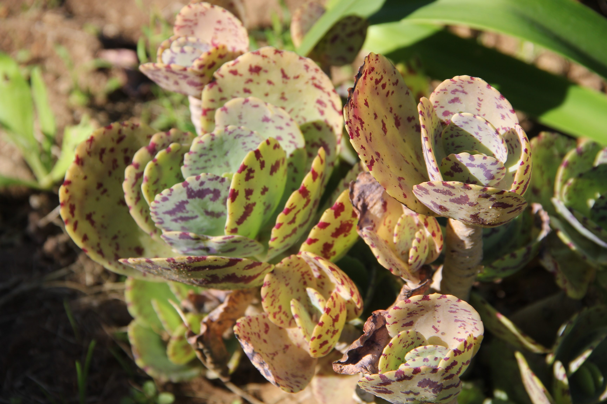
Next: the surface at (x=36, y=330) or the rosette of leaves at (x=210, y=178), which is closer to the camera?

The nearer one is the rosette of leaves at (x=210, y=178).

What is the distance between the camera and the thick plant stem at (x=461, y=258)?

Approximately 312 millimetres.

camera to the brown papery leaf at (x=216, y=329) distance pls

Maybe 369 millimetres.

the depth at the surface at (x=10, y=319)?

498 millimetres, roughly.

